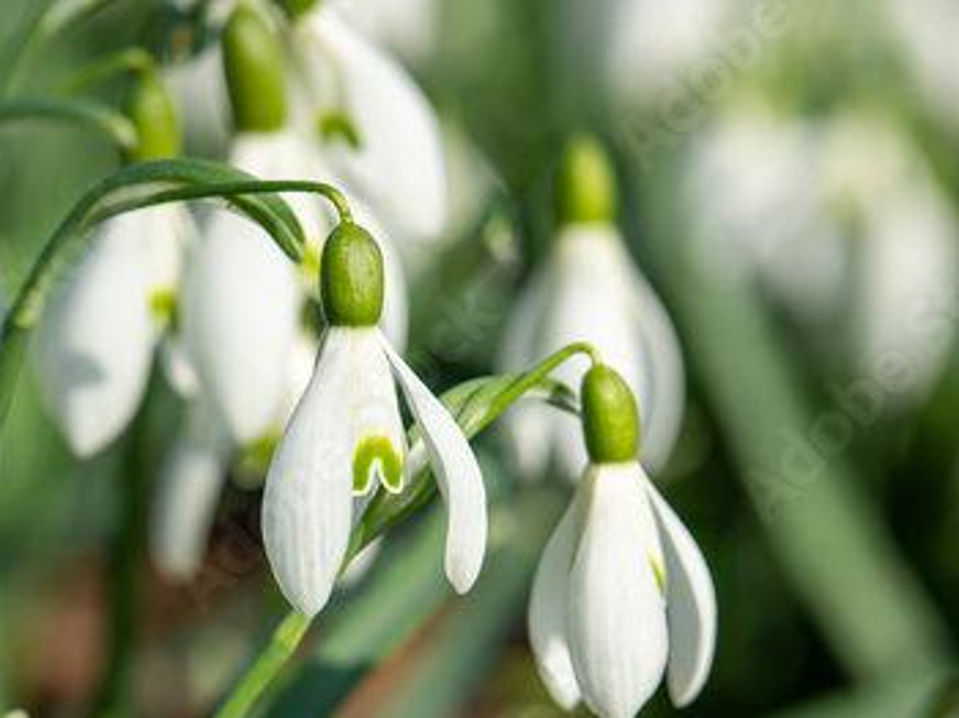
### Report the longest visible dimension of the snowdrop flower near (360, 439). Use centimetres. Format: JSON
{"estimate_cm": 2.7}

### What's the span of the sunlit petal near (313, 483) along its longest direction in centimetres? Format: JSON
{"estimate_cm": 2.0}

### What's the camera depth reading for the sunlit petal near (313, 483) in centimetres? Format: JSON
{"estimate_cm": 18.3}

